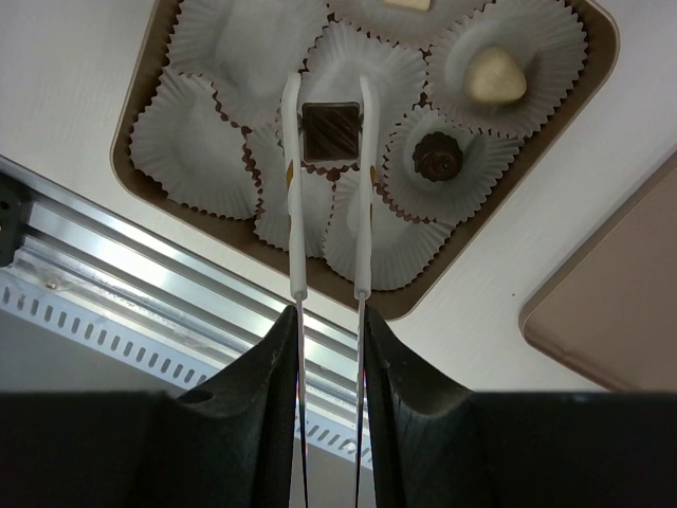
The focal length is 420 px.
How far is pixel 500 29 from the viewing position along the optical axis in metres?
0.202

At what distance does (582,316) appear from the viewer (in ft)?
0.987

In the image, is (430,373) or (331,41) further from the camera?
(331,41)

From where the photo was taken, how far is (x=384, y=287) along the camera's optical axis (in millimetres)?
272

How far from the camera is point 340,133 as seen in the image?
0.181 meters

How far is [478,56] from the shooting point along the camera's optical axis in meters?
0.213

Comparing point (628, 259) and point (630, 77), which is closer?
point (630, 77)

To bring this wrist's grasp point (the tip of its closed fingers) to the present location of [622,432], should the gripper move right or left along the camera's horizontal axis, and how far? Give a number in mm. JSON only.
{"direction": "right", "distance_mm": 24}

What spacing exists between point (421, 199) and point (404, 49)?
0.272 ft

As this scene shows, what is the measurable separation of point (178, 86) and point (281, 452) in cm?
20.5

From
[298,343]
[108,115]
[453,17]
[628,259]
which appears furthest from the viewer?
[628,259]

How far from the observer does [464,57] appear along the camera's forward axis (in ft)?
0.695

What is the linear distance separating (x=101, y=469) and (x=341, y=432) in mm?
373

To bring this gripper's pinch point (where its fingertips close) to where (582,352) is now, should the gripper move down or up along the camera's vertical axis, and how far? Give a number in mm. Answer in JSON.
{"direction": "down", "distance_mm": 55}

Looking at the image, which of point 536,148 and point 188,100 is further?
point 188,100

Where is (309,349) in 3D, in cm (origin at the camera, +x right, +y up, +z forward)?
(-2.2, -7.6, 33.2)

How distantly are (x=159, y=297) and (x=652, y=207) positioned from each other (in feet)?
1.134

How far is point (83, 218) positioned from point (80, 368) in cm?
14.6

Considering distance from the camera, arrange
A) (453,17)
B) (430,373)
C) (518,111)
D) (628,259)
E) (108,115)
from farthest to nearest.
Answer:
(628,259), (108,115), (518,111), (453,17), (430,373)

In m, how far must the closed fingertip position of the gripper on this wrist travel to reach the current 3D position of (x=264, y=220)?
0.110

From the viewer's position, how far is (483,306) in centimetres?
30.4

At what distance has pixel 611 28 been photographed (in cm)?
16.7

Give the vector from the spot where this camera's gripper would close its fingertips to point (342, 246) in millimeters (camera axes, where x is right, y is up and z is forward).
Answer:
(6, 26, 112)

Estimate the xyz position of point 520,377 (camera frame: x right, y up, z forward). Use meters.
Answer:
(0.151, -0.100, 0.336)

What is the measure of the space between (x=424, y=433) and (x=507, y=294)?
0.911ft

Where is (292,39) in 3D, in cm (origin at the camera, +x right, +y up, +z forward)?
(-2.4, 11.7, 22.4)

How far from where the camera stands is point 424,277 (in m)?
0.251
